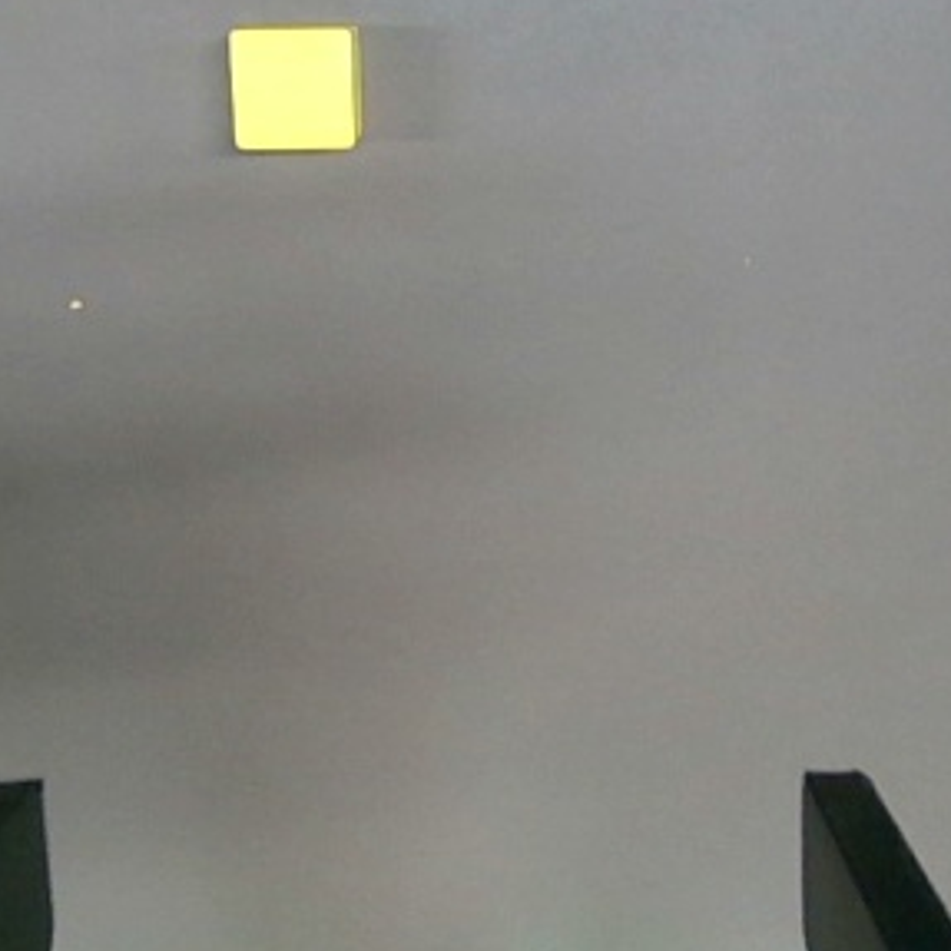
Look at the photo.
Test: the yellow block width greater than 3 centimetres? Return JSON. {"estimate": true}
